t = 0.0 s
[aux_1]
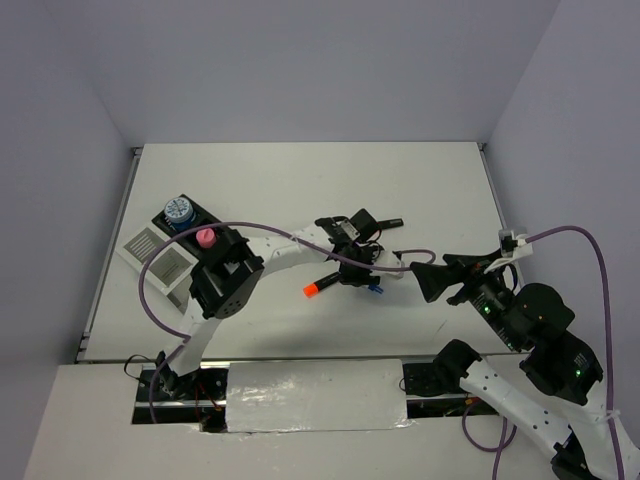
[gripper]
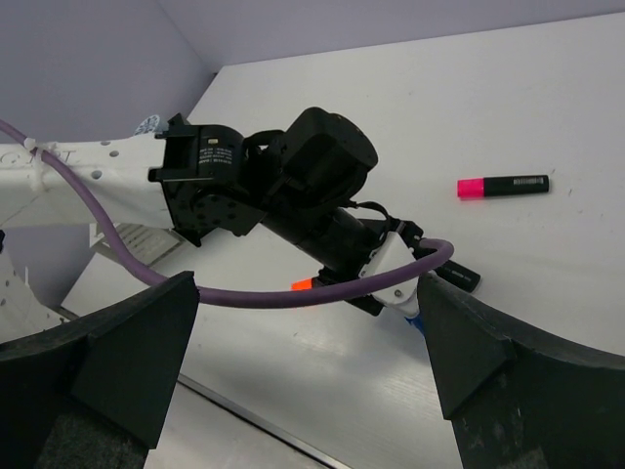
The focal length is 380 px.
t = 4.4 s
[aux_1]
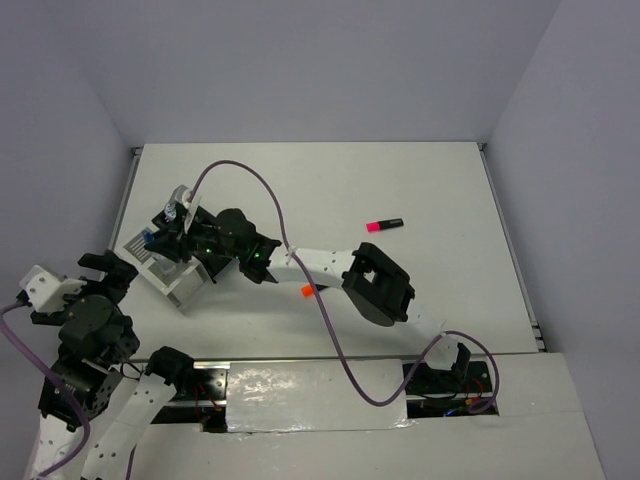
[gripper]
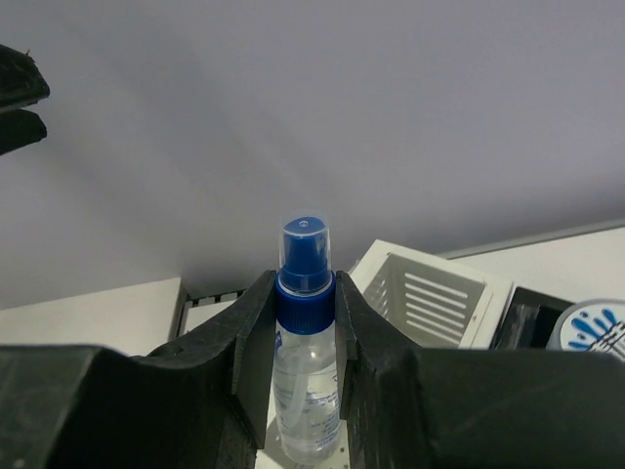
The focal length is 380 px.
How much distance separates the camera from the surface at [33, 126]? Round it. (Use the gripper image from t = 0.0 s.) 73 centimeters
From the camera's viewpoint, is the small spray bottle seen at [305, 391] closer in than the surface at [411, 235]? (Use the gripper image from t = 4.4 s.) Yes
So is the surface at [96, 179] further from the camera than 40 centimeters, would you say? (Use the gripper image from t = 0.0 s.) No
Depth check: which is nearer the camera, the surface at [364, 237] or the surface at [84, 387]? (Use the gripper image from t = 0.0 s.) The surface at [84, 387]
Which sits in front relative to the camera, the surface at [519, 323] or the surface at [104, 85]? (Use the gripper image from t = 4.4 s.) The surface at [519, 323]
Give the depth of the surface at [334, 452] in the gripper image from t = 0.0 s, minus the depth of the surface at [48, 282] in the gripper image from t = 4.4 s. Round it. -7 centimeters
